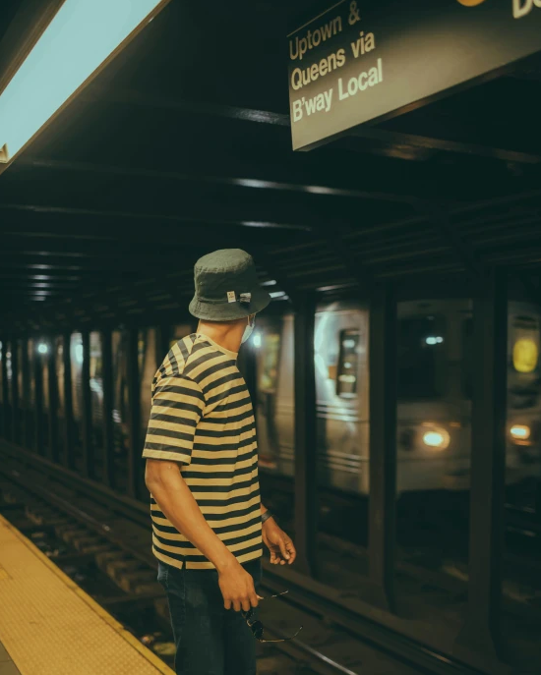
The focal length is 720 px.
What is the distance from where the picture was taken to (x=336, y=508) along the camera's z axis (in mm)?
9720

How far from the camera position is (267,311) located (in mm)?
8080

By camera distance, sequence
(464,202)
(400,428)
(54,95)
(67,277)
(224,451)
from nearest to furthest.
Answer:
(224,451) < (54,95) < (464,202) < (400,428) < (67,277)

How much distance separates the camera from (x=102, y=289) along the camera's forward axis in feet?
34.8

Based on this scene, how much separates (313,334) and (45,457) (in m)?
9.82

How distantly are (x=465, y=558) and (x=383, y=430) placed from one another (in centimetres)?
289

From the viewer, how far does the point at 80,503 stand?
1135 cm

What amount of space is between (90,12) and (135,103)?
0.90 metres

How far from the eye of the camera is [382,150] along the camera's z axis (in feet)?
12.4

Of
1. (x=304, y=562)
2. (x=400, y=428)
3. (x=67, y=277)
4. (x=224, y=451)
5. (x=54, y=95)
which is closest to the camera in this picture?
(x=224, y=451)

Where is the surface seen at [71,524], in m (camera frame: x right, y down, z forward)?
(-2.87, 2.69, 10.30)

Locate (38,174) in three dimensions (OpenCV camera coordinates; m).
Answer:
(-1.59, -1.12, 4.92)

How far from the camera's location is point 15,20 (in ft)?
10.4

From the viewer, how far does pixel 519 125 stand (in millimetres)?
3615

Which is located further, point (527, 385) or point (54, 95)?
point (527, 385)

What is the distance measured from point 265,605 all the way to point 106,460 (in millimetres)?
5379

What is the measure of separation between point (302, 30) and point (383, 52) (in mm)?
486

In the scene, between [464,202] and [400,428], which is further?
[400,428]

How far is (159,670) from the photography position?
4.01 metres

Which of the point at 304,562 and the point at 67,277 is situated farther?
the point at 67,277

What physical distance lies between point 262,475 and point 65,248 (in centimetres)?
474

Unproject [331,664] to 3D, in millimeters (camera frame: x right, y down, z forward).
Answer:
(442, 2352, 5137)

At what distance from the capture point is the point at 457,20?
6.68 feet
